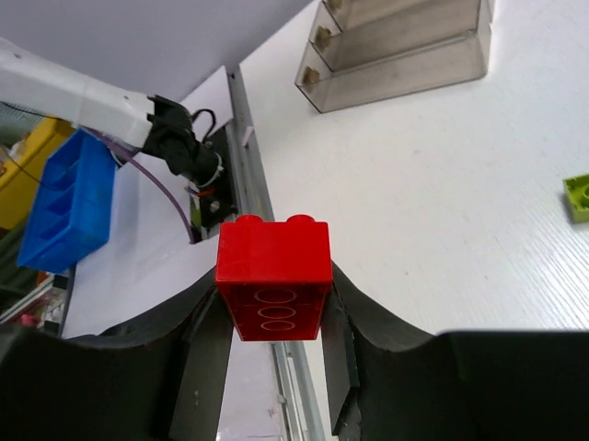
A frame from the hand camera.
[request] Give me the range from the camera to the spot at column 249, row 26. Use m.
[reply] The depth is 0.732m.
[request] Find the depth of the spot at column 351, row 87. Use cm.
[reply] Depth: 51.9cm.
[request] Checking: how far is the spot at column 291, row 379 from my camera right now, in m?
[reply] Roughly 0.390m.
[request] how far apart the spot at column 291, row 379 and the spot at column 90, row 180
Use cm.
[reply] It's about 67.5cm.
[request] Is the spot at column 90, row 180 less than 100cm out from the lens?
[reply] Yes.
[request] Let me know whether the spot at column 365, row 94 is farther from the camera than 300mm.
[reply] Yes.
